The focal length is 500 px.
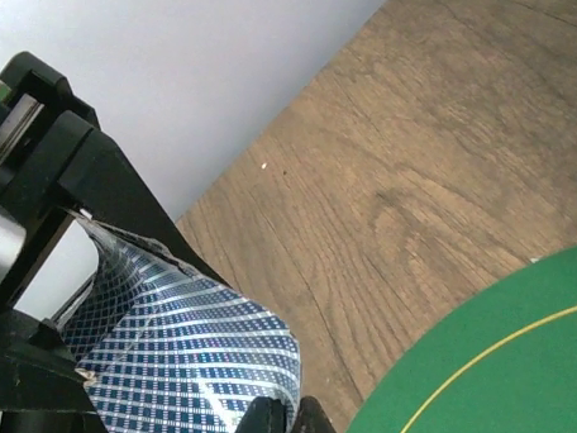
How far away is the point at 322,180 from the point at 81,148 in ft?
1.172

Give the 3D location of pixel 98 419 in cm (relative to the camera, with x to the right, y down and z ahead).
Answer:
(-18.1, 19.3, 45.1)

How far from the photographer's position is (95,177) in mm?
136

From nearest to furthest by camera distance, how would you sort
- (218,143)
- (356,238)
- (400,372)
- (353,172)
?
(400,372)
(356,238)
(353,172)
(218,143)

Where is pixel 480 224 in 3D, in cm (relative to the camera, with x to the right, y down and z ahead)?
(13.5, 0.6, 35.0)

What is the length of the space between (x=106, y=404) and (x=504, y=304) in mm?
262

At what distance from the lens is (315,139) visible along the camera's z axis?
1.694ft

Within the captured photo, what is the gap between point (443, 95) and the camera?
43.0 cm

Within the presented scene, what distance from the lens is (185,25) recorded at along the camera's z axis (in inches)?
22.21

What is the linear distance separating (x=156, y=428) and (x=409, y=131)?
37.3cm

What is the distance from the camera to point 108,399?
126 mm

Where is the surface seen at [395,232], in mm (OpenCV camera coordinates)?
(85, 13, 395)

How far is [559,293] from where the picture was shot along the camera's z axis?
0.293 metres

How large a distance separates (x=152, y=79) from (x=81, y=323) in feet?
1.602

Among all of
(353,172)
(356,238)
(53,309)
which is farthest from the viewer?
(53,309)

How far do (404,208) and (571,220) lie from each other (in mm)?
123

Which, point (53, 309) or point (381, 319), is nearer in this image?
point (381, 319)

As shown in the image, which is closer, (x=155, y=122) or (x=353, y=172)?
(x=353, y=172)

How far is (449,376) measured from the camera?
31.2cm

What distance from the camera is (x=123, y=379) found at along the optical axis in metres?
0.126

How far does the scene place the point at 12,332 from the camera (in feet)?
0.485

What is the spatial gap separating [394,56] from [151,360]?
0.443 m

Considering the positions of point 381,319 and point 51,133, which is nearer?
point 51,133
